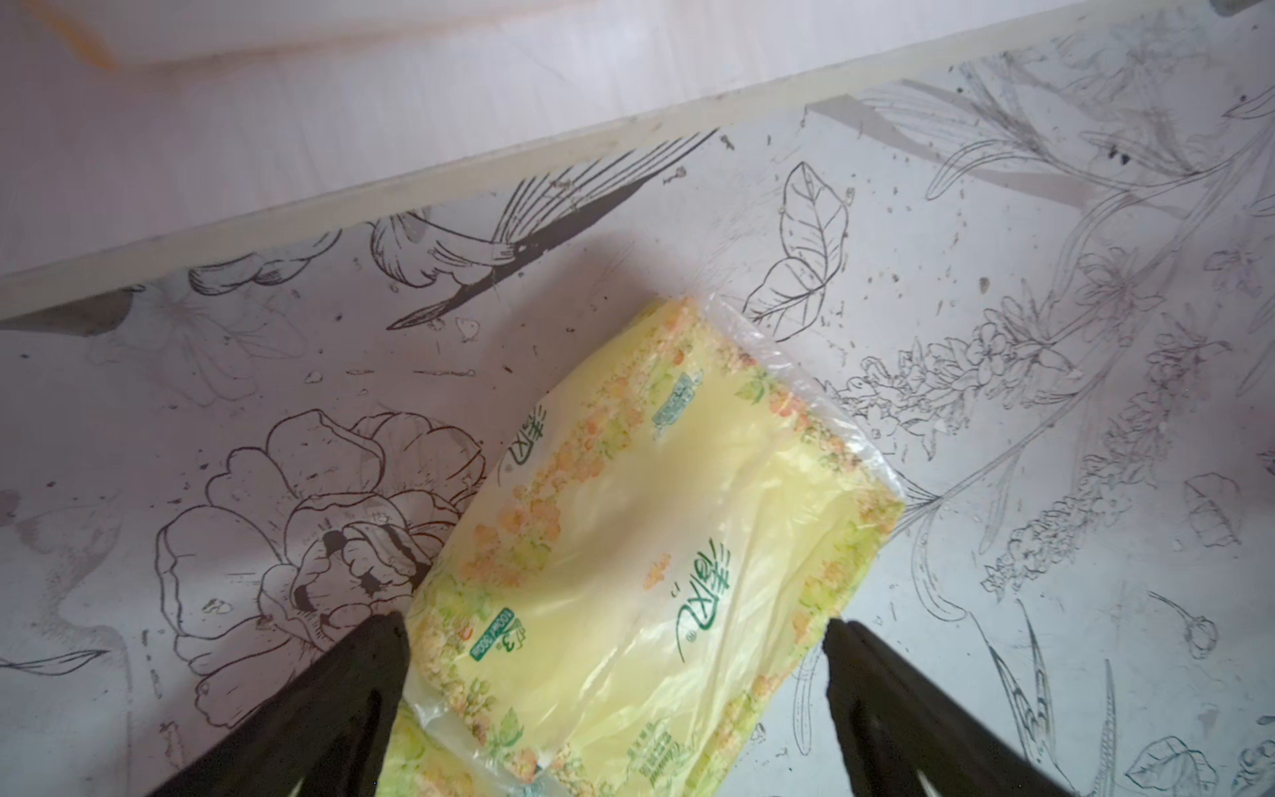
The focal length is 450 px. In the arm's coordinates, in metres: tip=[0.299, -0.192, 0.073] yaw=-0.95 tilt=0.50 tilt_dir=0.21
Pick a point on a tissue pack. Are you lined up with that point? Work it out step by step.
Tissue pack: at (657, 538)
Where the gripper would land: (598, 590)
Gap right in the picture: about 0.017 m
Gap up in the picture: about 0.013 m
Picture right, in the arm's axes = (cos(yaw), sin(yaw)) = (cos(-0.95), sin(-0.95)) = (0.582, -0.813)
Picture up, in the arm's axes = (-sin(yaw), cos(yaw)) = (0.813, 0.582)
Move = gap right * picture right + gap up * picture up = 0.017 * (0.582, -0.813) + 0.013 * (0.813, 0.582) = (0.020, -0.006) m
Goal = tip + move = (0.299, -0.192) + (0.020, -0.006) = (0.319, -0.198) m
Distance to move = sqrt(0.020^2 + (-0.006)^2) = 0.021 m
Lined up (within 0.02 m)? 0.021 >= 0.02, so no
